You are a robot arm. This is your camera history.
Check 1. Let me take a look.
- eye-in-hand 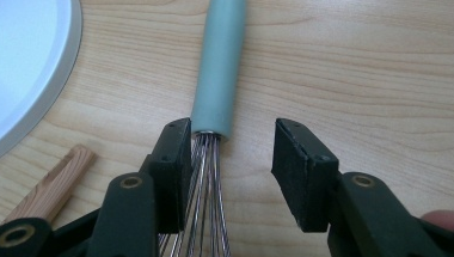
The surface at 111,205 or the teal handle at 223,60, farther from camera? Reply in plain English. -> the teal handle at 223,60
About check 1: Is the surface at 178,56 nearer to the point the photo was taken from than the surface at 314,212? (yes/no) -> No.
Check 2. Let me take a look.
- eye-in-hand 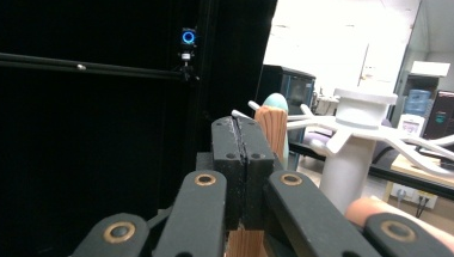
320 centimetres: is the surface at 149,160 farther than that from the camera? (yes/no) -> No.
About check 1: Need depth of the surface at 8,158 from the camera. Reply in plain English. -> It's 16 centimetres away.
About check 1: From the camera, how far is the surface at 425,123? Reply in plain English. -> It's roughly 15 centimetres from the lens.
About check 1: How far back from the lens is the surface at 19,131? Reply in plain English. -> It's roughly 16 centimetres from the lens.
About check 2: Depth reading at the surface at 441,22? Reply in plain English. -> Its depth is about 382 centimetres.
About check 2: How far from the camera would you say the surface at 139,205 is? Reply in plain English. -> About 139 centimetres from the camera.
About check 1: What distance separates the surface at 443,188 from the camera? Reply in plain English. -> I'd say 13 centimetres.
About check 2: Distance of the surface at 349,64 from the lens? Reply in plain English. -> Maybe 431 centimetres.
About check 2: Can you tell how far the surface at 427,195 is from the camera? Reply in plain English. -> Depth: 123 centimetres.
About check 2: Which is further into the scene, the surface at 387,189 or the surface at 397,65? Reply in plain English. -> I think the surface at 397,65.
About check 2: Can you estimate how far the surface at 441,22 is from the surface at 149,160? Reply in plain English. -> It's about 458 centimetres.
